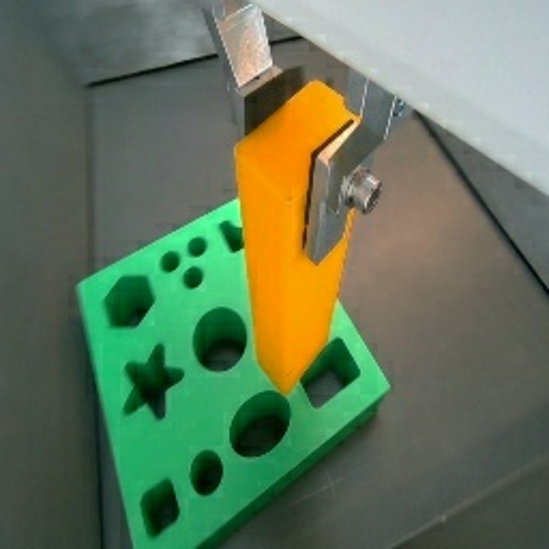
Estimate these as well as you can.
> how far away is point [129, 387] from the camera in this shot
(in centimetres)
Approx. 30.2cm
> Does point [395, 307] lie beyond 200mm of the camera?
Yes
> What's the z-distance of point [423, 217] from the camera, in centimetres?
Approx. 45.9cm
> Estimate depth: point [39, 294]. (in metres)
Approx. 0.351m
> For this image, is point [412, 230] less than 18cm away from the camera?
No
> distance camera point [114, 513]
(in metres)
Approx. 0.301m
